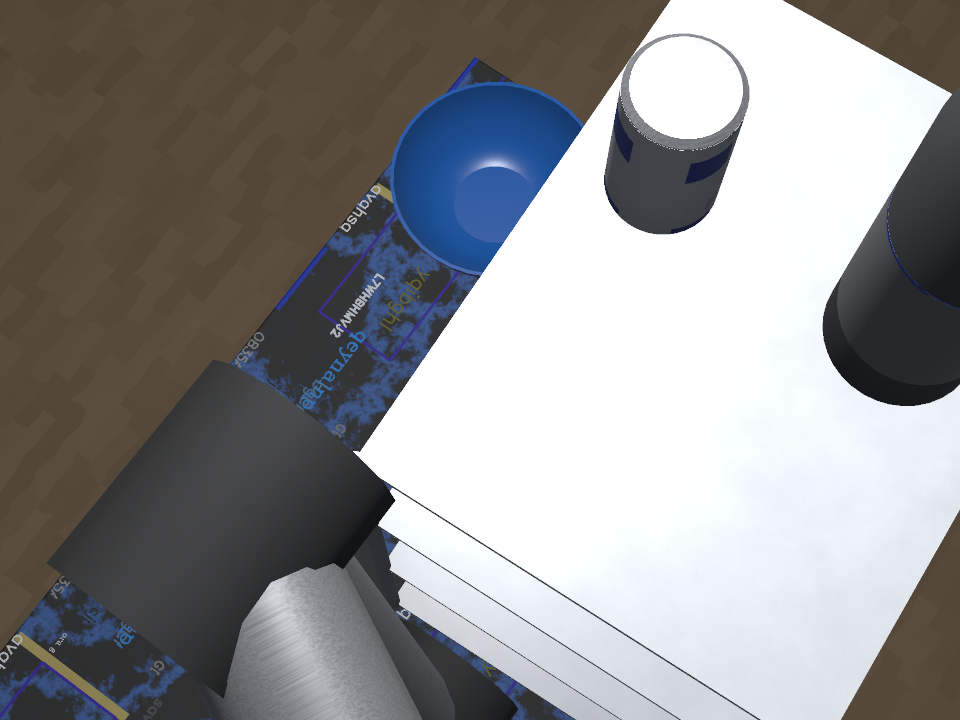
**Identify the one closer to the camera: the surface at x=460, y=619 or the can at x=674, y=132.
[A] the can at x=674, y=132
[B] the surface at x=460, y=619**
[A]

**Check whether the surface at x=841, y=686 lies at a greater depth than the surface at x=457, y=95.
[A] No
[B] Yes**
[A]

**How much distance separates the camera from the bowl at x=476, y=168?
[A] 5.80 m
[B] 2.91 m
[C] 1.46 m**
[C]

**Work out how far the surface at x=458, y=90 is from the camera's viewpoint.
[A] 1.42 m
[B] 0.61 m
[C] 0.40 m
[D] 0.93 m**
[A]

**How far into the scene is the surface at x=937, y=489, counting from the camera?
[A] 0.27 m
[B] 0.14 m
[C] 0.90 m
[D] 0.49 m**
[C]

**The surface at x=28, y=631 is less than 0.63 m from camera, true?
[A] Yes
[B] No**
[B]

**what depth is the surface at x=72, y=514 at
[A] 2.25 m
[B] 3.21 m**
[A]

